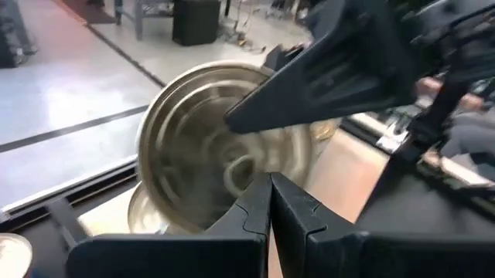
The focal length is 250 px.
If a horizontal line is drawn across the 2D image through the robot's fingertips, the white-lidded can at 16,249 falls below it.
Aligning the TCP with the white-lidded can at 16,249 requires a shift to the left.
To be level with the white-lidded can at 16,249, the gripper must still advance 0.129 metres.
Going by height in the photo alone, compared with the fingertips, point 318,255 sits lower.
